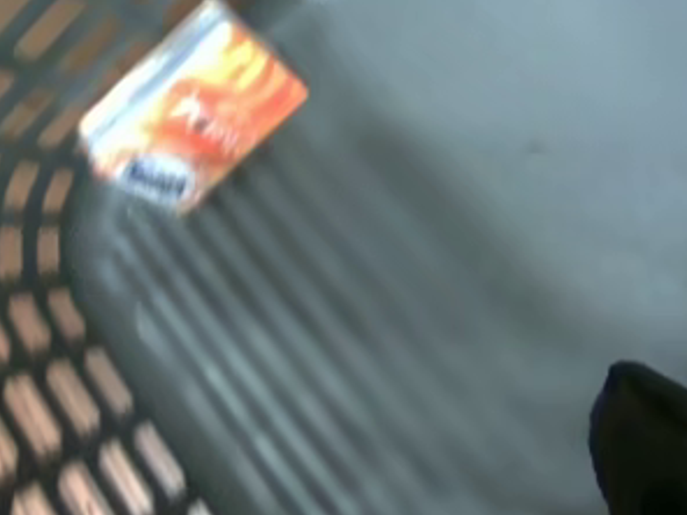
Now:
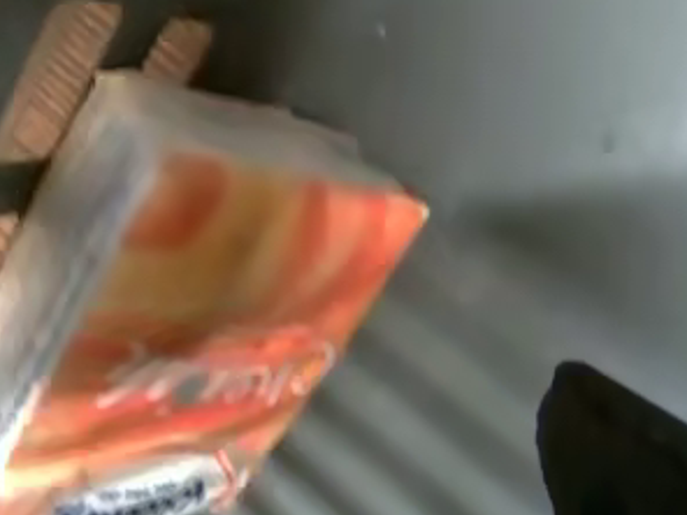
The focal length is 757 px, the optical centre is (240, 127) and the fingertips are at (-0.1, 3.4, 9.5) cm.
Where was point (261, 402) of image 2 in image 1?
[222, 150]
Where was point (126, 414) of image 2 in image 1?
[176, 125]
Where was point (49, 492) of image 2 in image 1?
[133, 151]
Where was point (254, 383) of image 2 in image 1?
[223, 138]
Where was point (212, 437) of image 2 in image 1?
[198, 158]
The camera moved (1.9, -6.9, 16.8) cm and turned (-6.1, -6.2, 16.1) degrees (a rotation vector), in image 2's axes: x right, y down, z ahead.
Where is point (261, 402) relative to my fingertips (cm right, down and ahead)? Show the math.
Same point in image 1: (222, 150)
Lens distortion: small
Corrected for the turn = (222, 150) rotated by (6.1, 6.2, -16.1) degrees = (299, 63)
Shift in y = 63 - 402 = -339 px
Pixels from centre = 63 - 127 = -64 px
Depth = (focal length * move down - pixels from centre * move ahead) / shift = (757 * (-6.9) - (-64) * 16.8) / (-339) = (-5223.3 - (-1075.2)) / (-339) = -4148.1 / (-339) = 12.2 cm
Right of the camera = (x - centre x) * depth / focal length = (261 - 240) * 12.2 / 757 = 0.3 cm
Down from the camera = (y - centre y) * depth / focal length = (402 - 127) * 12.2 / 757 = 4.4 cm
Offset = (right, down, depth) - fingertips = (0.3, 4.4, 12.2) - (-0.1, 3.4, 9.5) = (0.4, 1.0, 2.7) cm
Would closing now pinch that exact spot? no
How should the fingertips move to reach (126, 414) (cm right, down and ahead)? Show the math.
Same point in image 1: (176, 125)
Lens distortion: small
Corrected for the turn = (176, 125) rotated by (6.1, 6.2, -16.1) degrees = (248, 52)
Shift in y = 52 - 414 = -362 px
Pixels from centre = 52 - 127 = -75 px
Depth = (focal length * move down - pixels from centre * move ahead) / shift = (757 * (-6.9) - (-75) * 16.8) / (-362) = (-5223.3 - (-1260)) / (-362) = -3963.3 / (-362) = 10.9 cm
Right of the camera = (x - centre x) * depth / focal length = (126 - 240) * 10.9 / 757 = -1.6 cm
Down from the camera = (y - centre y) * depth / focal length = (414 - 127) * 10.9 / 757 = 4.1 cm
Offset = (right, down, depth) - fingertips = (-1.6, 4.1, 10.9) - (-0.1, 3.4, 9.5) = (-1.5, 0.7, 1.4) cm
Would closing now pinch that exact spot? maybe
